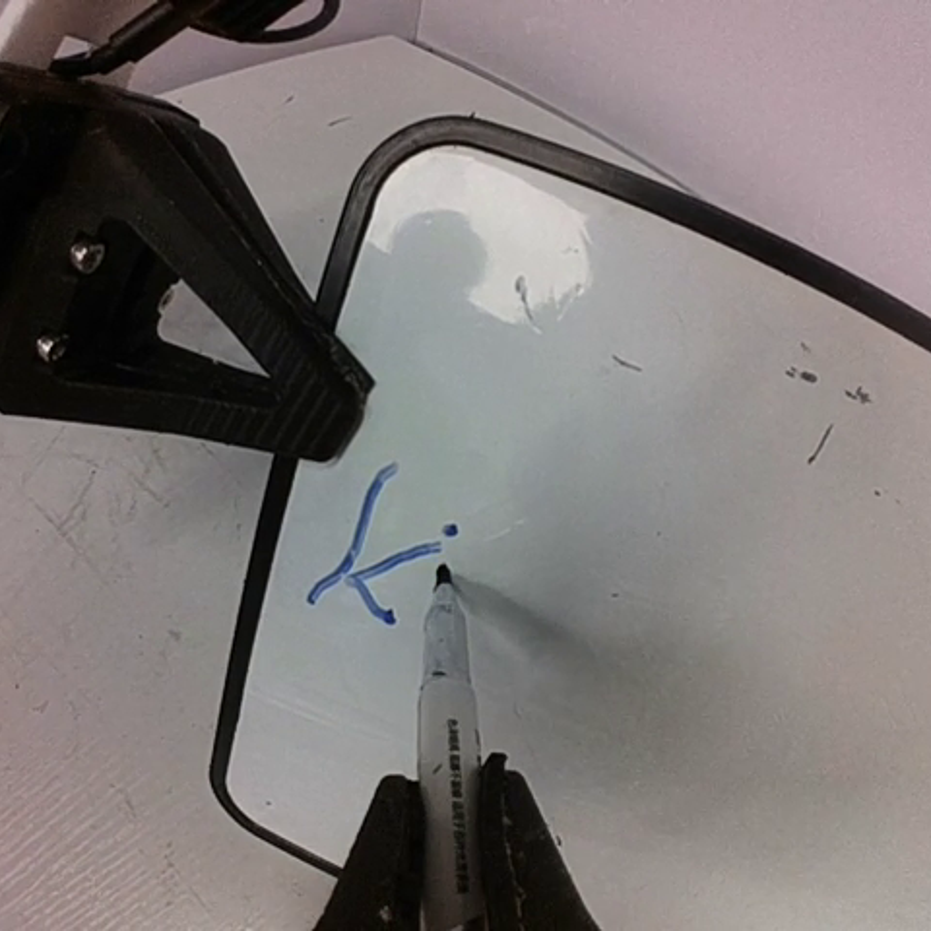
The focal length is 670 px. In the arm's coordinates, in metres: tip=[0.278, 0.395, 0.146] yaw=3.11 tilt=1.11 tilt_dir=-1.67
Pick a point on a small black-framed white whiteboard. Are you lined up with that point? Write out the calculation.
Small black-framed white whiteboard: pixel (716, 505)
Where the gripper would land if it went straight down: (461, 805)
Gap right in the picture: about 0.047 m
Gap up in the picture: about 0.051 m
Picture right, in the arm's axes = (cos(yaw), sin(yaw)) = (cos(3.11), sin(3.11)) = (-1.000, 0.032)
Picture up, in the arm's axes = (-sin(yaw), cos(yaw)) = (-0.032, -1.000)
Move = gap right * picture right + gap up * picture up = 0.047 * (-1.000, 0.032) + 0.051 * (-0.032, -1.000) = (-0.049, -0.049) m
Target = tip + move = (0.278, 0.395) + (-0.049, -0.049) = (0.229, 0.346) m
Length of the move = sqrt((-0.049)^2 + (-0.049)^2) = 0.069 m
Lined up (within 0.02 m)? 0.069 >= 0.02, so no
